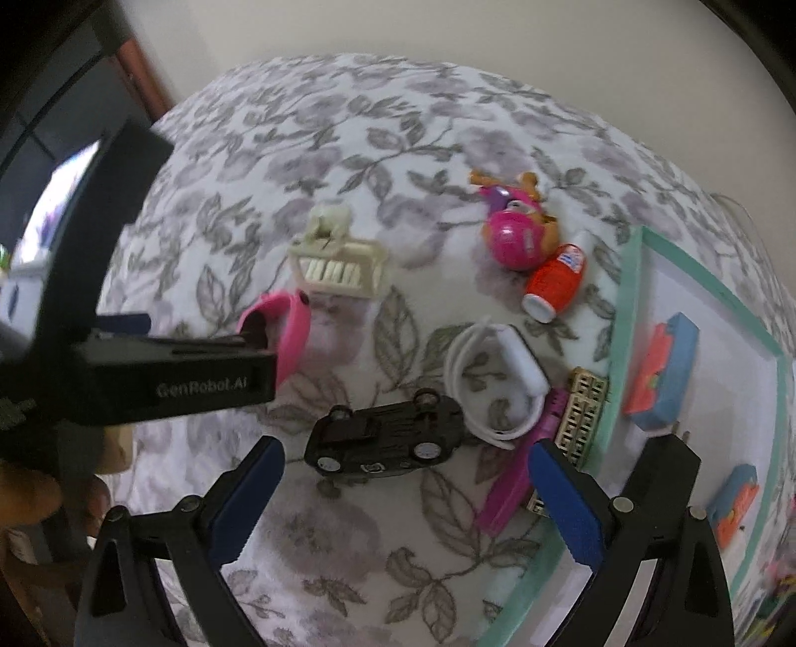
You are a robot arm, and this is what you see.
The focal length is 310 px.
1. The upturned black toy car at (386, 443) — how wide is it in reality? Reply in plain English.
To fit around the upturned black toy car at (386, 443), the fingers should spread 3.2 cm.
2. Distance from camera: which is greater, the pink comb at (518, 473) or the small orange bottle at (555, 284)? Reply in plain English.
Comparing the pink comb at (518, 473) with the small orange bottle at (555, 284), the object at greater depth is the small orange bottle.
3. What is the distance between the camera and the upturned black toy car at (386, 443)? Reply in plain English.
From where the picture was taken, the upturned black toy car at (386, 443) is about 12.5 cm away.
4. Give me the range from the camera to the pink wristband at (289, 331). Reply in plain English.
The depth of the pink wristband at (289, 331) is 14.4 cm.
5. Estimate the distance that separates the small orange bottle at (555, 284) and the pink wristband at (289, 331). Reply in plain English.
From the small orange bottle at (555, 284) to the pink wristband at (289, 331) it is 14.4 cm.
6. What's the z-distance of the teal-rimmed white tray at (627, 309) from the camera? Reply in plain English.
In camera coordinates, the teal-rimmed white tray at (627, 309) has a depth of 14.2 cm.
